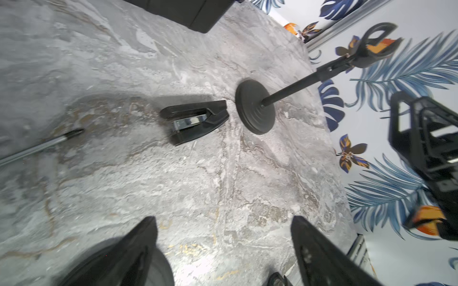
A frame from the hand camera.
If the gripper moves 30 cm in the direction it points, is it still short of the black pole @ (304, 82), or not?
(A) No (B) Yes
(A) No
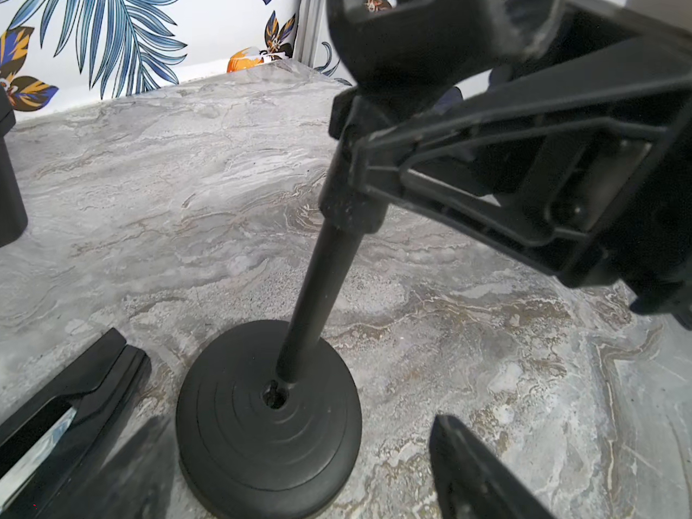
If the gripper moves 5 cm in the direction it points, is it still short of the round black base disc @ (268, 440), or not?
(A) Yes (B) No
(A) Yes
